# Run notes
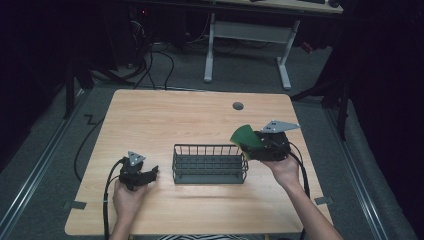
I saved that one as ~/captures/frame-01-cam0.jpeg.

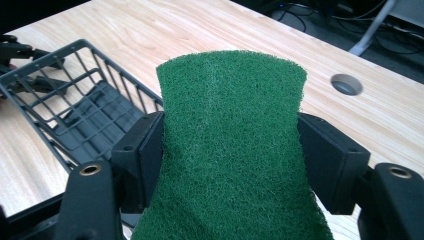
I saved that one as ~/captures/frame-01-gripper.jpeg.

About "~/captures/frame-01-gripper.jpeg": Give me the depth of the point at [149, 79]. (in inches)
Roughly 13.7 inches
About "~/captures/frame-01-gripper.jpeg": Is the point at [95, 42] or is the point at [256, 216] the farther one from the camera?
The point at [95, 42]
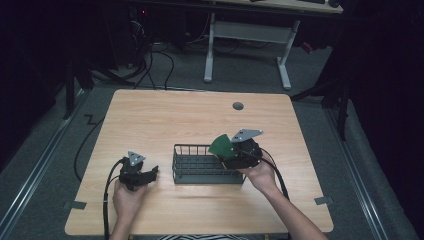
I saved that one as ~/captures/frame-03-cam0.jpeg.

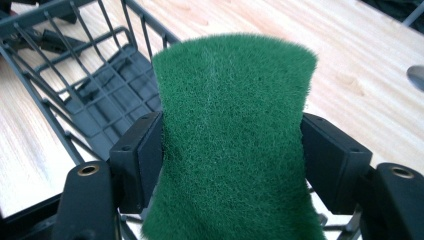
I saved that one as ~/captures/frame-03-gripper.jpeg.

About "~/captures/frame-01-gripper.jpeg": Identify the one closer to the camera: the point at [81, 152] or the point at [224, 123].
The point at [224, 123]
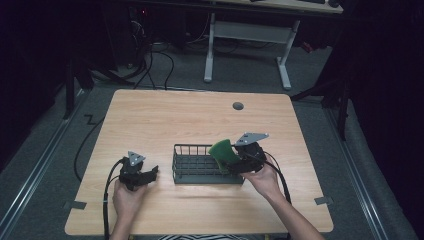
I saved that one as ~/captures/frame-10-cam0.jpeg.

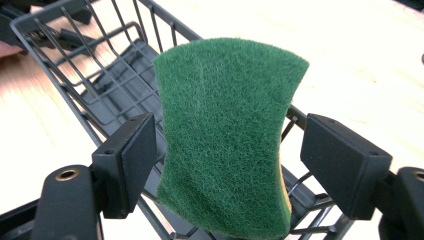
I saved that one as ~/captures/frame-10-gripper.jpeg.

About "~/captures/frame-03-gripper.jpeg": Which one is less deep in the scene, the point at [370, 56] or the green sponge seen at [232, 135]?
The green sponge seen at [232, 135]
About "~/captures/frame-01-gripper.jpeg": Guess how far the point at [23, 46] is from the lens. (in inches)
Roughly 12.3 inches
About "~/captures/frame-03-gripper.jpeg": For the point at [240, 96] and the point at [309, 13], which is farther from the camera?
The point at [309, 13]
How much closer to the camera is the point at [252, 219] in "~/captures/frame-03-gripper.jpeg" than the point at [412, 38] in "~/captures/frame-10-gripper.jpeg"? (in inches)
8.5 inches
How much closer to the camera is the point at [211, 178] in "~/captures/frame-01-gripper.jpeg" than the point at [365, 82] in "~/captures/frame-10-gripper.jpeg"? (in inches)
7.0 inches
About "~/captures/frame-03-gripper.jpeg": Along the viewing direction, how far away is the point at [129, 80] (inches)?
Roughly 8.0 inches
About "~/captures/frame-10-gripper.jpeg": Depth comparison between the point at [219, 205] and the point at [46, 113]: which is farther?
The point at [46, 113]
